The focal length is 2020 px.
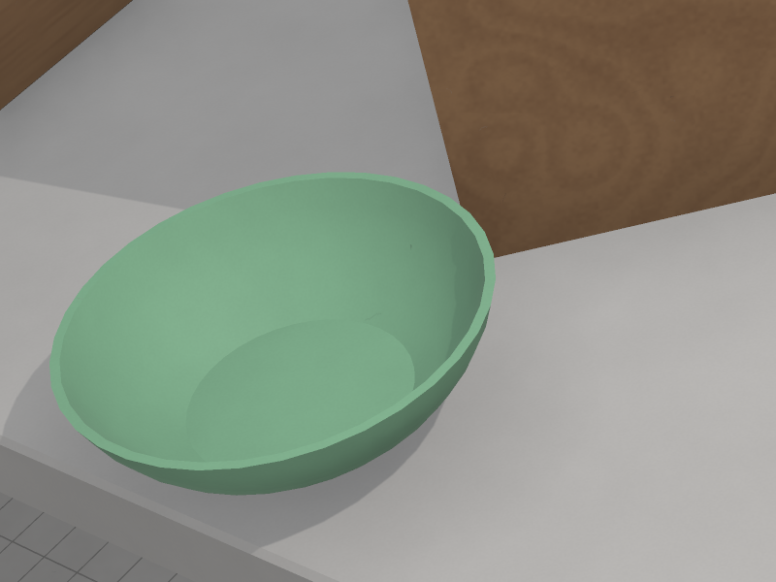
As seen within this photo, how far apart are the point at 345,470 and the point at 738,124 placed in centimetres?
16.5

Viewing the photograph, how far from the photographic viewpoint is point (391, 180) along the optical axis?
1.983 ft

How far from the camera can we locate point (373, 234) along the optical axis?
0.61m

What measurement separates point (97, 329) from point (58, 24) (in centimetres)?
22.1

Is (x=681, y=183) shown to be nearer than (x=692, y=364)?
No

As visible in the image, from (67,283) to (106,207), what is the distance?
42 millimetres

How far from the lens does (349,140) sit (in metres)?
0.70

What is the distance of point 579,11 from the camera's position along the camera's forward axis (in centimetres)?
57.5

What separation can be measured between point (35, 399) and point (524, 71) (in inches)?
7.13

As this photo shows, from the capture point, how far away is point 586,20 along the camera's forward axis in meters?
0.58

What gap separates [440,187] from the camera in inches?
26.06

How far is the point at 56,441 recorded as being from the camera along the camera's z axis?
0.60 meters

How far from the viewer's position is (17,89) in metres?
0.77

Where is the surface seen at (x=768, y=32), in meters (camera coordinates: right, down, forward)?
(0.110, -0.075, 0.584)

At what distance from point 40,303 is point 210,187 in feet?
0.24

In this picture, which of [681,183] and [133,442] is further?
[681,183]

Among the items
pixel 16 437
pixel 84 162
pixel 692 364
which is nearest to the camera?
pixel 692 364

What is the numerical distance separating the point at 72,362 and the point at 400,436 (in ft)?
0.34

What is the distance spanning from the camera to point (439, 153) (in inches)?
26.68

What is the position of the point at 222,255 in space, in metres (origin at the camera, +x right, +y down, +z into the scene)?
(-0.051, -0.011, 0.620)

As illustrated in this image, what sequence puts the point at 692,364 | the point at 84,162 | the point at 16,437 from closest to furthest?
the point at 692,364 < the point at 16,437 < the point at 84,162

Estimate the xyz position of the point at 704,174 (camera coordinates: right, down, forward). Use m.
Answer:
(0.096, -0.035, 0.612)
